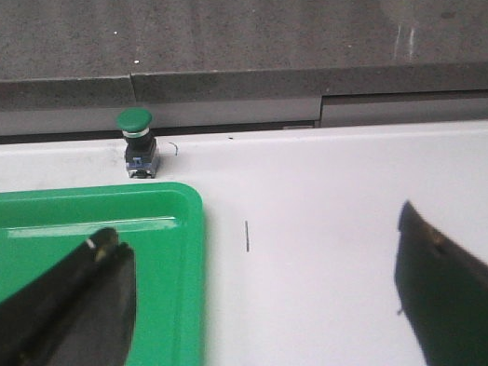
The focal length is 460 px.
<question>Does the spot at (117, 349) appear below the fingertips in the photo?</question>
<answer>Yes.</answer>
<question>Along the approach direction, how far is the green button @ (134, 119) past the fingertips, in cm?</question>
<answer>Projected onto the approach axis, the distance from the fingertips to the green button @ (134, 119) comes to 36.8 cm.</answer>
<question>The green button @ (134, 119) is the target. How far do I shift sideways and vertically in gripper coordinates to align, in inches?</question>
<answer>The in-plane displacement from the gripper axis to the green button @ (134, 119) amounts to 5.2 in left and 3.5 in down.</answer>
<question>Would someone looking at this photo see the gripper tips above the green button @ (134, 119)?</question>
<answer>No.</answer>
